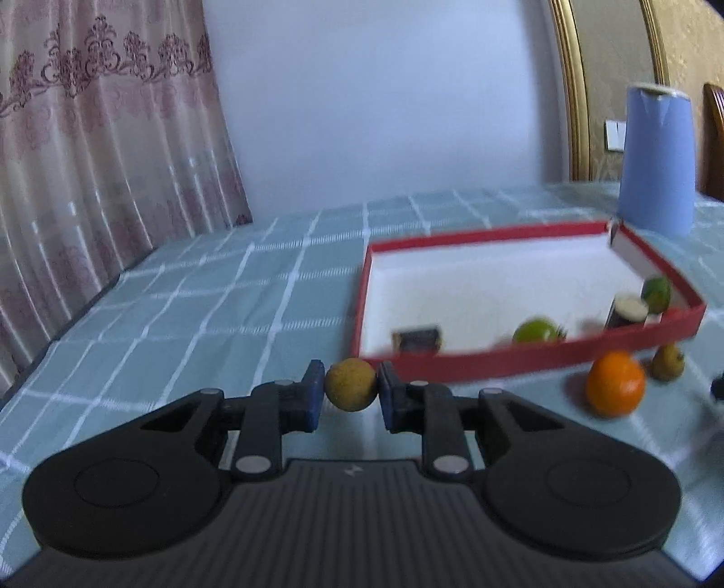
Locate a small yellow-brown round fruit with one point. (350, 384)
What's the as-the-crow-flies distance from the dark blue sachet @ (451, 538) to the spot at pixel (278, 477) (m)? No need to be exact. Not in the image
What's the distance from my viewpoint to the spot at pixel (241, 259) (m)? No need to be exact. Approximately 0.49 m
